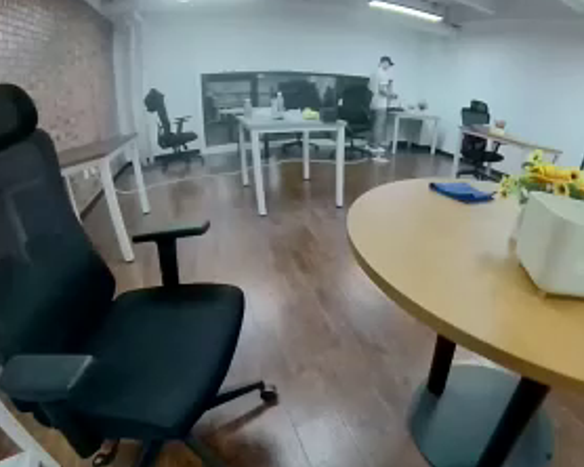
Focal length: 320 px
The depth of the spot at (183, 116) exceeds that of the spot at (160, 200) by 1.77 m.
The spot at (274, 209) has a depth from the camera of 3.06 m.
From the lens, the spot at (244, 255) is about 2.26 m away.
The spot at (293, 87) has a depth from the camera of 5.48 m.
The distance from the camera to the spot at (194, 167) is 5.09 m.
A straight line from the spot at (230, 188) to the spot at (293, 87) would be 2.55 m long.
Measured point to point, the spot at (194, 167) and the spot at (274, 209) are 2.51 m apart.
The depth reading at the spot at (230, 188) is 3.85 m.
